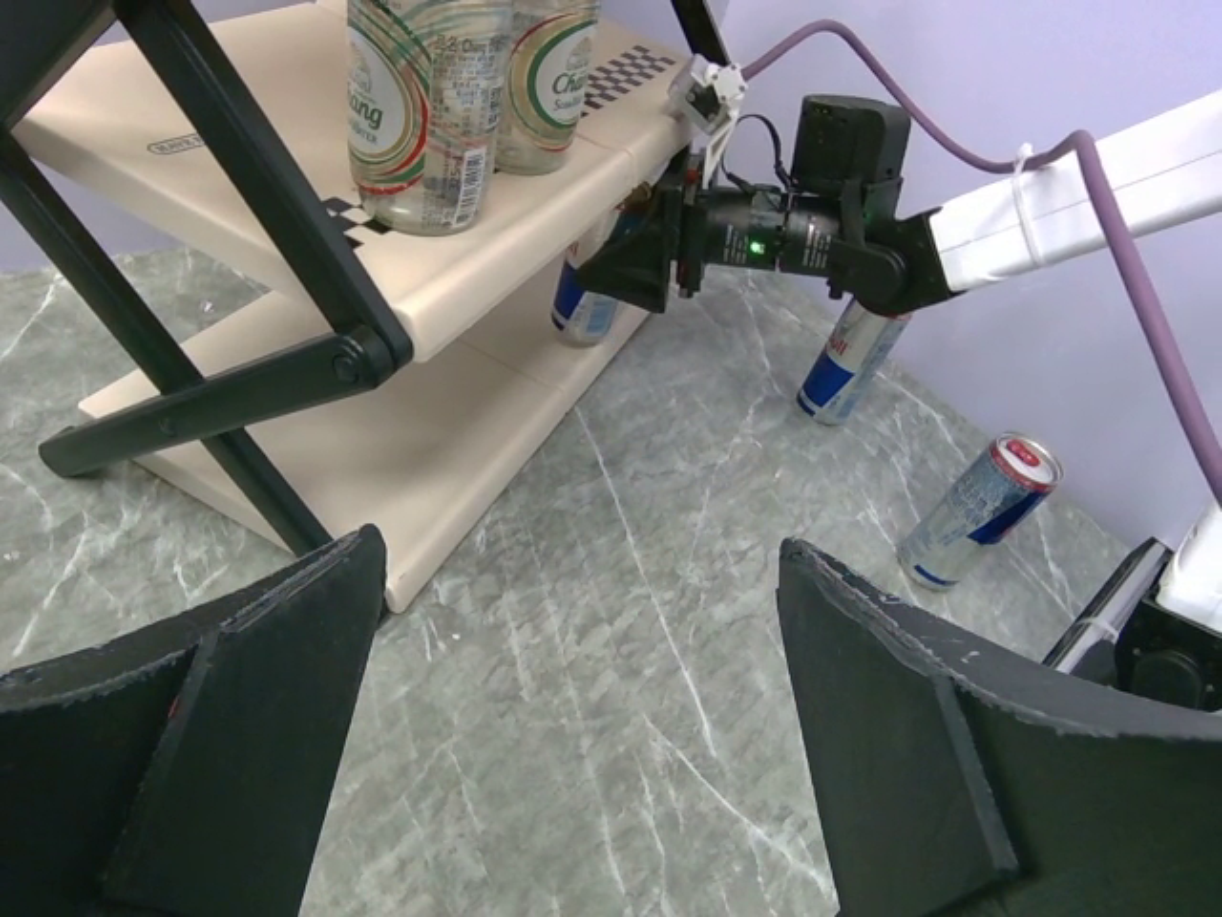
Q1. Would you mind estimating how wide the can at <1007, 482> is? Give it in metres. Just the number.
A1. 0.051

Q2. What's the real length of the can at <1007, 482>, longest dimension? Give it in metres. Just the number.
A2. 0.140

